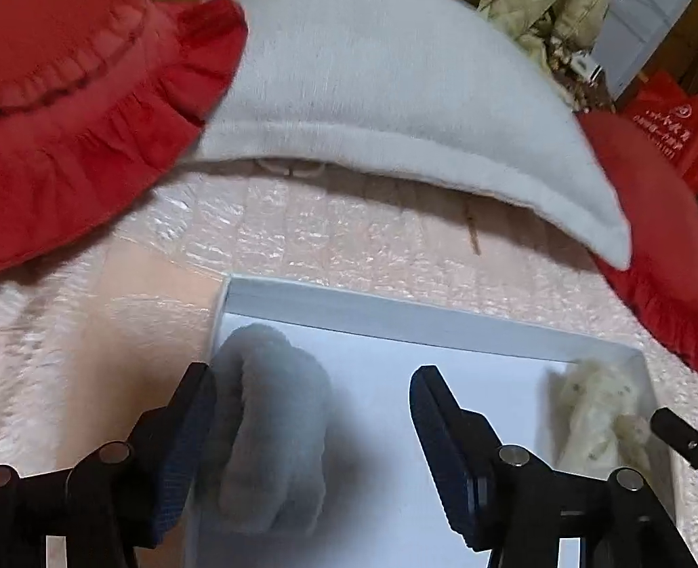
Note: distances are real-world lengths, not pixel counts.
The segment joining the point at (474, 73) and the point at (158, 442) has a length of 0.29 metres.
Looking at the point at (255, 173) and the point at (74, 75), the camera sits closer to the point at (74, 75).
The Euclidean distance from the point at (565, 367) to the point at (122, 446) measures 0.30 metres.
